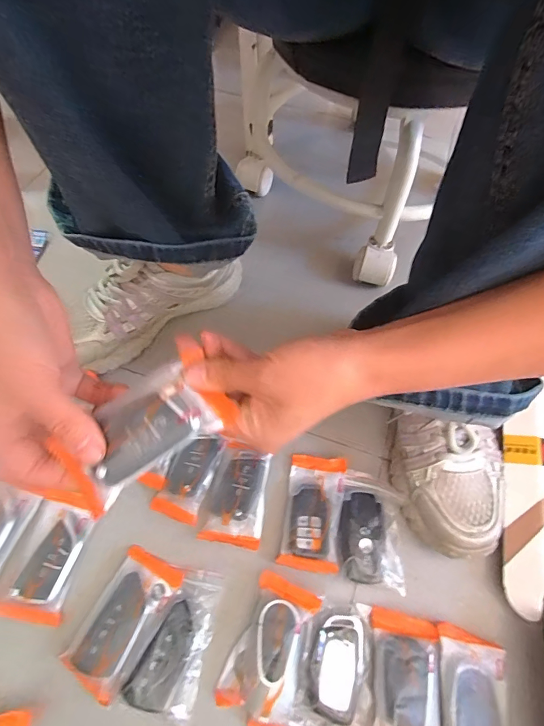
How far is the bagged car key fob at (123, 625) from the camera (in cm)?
31.7
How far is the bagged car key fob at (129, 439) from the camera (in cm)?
22.6
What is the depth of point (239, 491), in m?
0.36
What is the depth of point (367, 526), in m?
0.35
